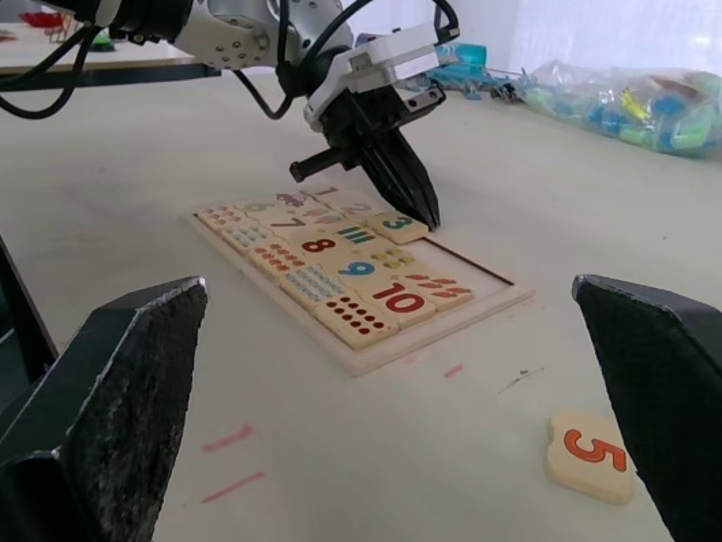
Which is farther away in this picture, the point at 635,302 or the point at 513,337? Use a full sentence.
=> Comparing the point at 635,302 with the point at 513,337, the object at greater depth is the point at 513,337.
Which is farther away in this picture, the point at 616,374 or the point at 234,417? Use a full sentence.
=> Comparing the point at 616,374 with the point at 234,417, the object at greater depth is the point at 234,417.
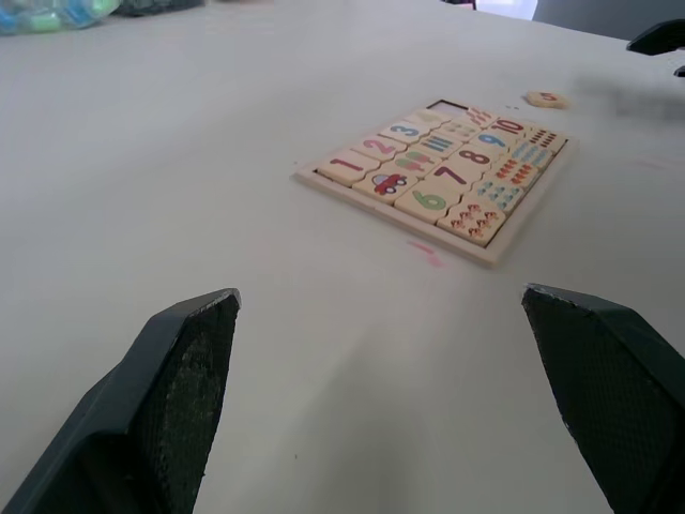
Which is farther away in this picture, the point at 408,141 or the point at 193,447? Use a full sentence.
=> Comparing the point at 408,141 with the point at 193,447, the object at greater depth is the point at 408,141.
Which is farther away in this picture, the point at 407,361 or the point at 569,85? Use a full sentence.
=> Comparing the point at 407,361 with the point at 569,85, the object at greater depth is the point at 569,85.
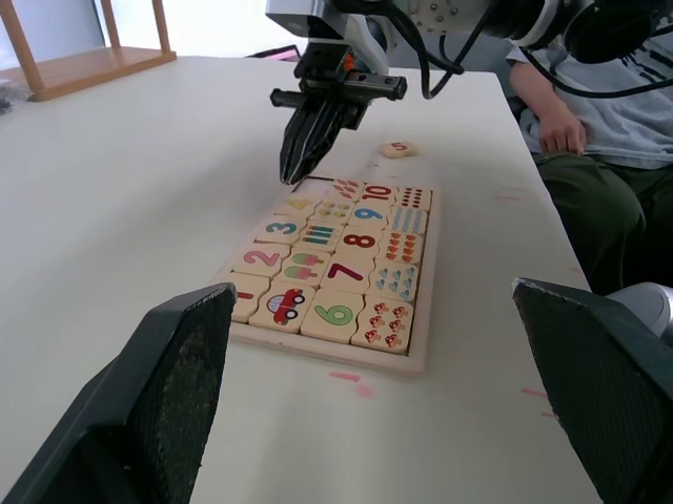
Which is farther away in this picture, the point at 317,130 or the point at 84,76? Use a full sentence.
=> Comparing the point at 317,130 with the point at 84,76, the object at greater depth is the point at 84,76.
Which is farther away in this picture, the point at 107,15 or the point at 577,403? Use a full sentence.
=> Comparing the point at 107,15 with the point at 577,403, the object at greater depth is the point at 107,15.
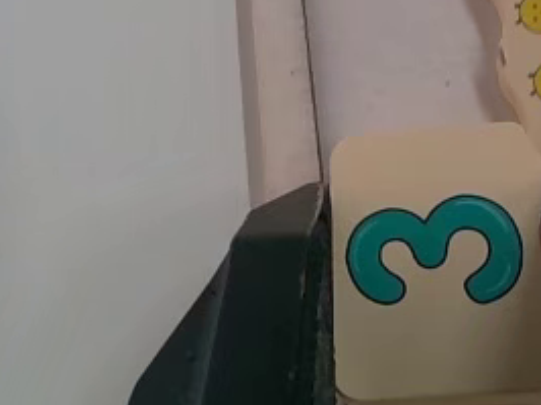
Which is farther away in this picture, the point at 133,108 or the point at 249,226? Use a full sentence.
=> Comparing the point at 133,108 with the point at 249,226, the object at greater depth is the point at 133,108.
